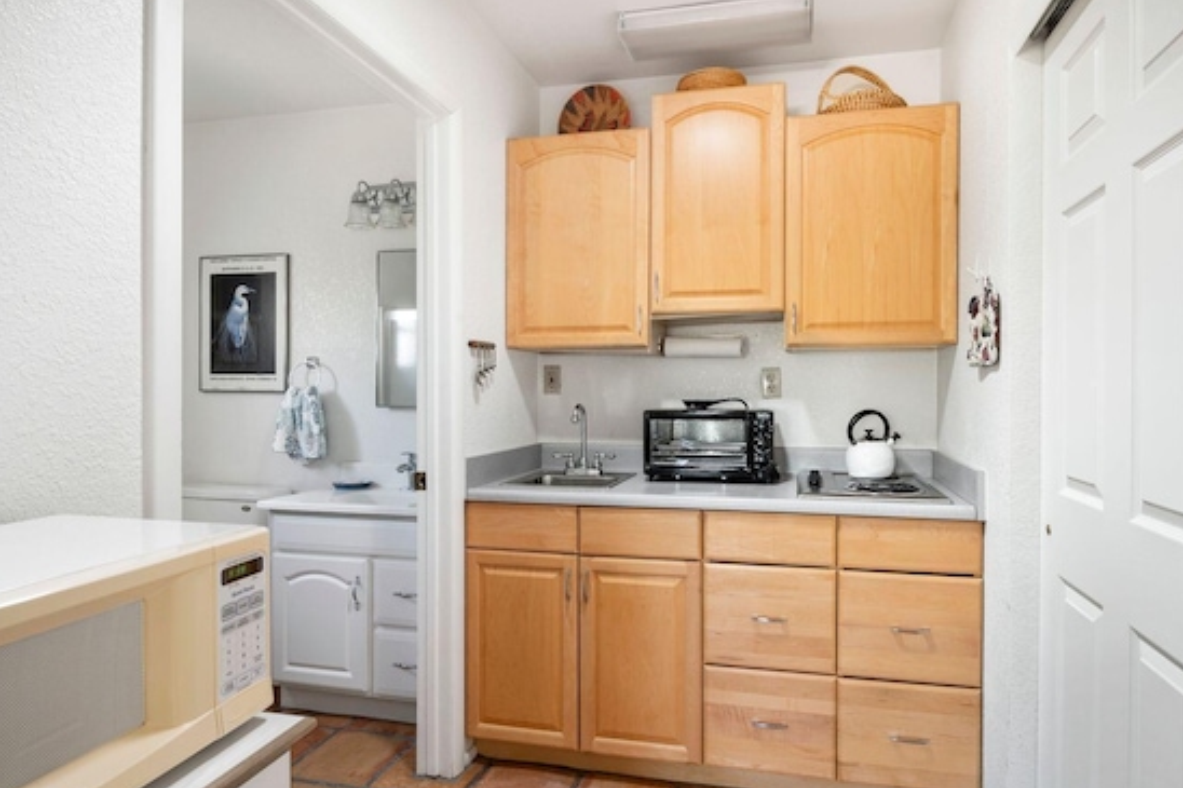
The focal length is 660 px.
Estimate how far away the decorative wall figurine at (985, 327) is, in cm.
175.5
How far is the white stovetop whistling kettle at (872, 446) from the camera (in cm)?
225.0
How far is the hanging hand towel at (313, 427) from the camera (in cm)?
287.1
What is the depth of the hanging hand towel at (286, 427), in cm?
288.3
